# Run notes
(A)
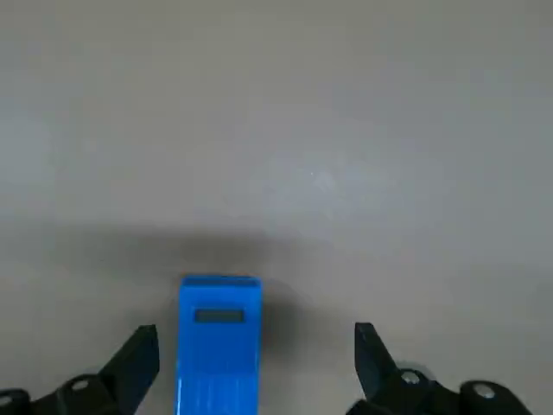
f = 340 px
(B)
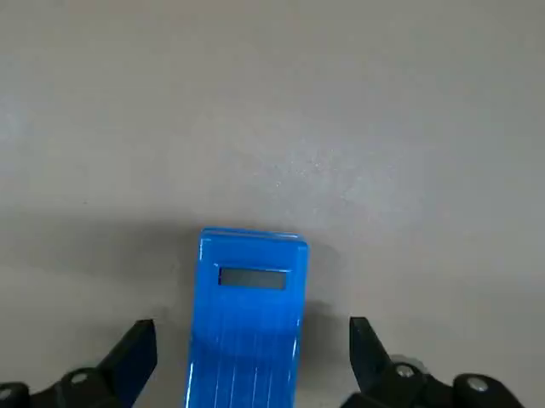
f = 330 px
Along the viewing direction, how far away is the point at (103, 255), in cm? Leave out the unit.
18
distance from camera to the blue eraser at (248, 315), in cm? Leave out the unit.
15
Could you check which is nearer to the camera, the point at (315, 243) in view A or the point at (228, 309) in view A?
point at (228, 309) in view A
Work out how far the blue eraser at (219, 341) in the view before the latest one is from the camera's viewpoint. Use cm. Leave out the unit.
21
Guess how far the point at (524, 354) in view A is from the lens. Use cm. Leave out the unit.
25
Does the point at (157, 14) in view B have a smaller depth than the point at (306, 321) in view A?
yes
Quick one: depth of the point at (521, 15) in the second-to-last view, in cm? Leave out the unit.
25
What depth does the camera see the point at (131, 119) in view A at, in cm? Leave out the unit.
24
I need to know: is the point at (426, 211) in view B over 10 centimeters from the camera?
yes
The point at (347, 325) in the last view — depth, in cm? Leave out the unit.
18
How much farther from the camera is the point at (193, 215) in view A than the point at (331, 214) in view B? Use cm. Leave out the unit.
6
